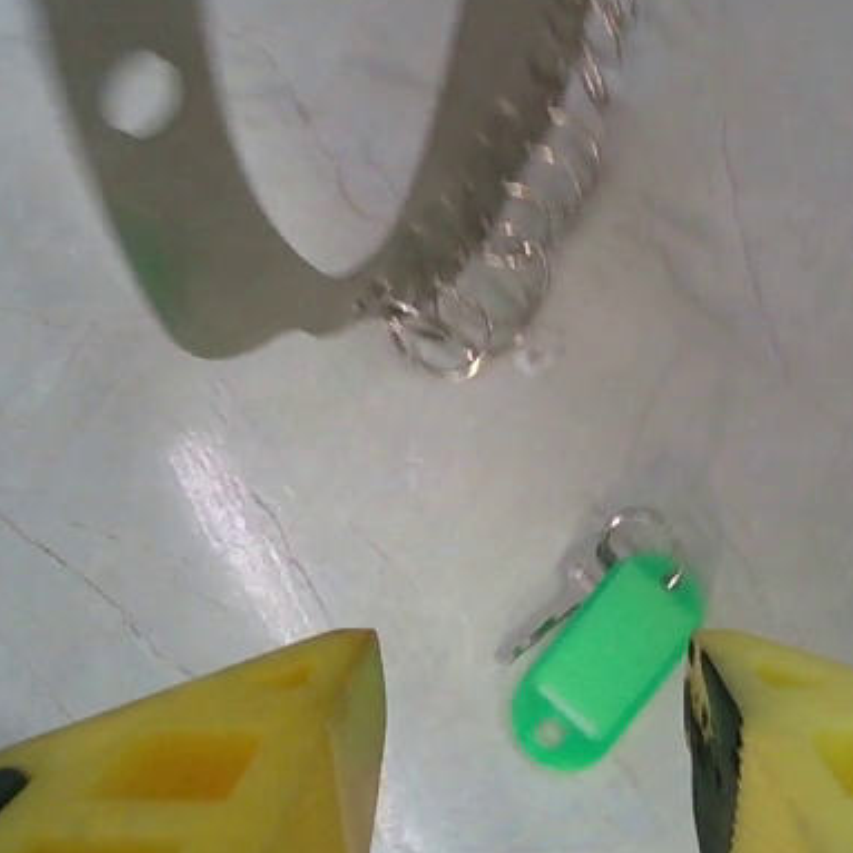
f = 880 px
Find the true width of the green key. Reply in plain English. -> For the green key, the width is 2.2cm.
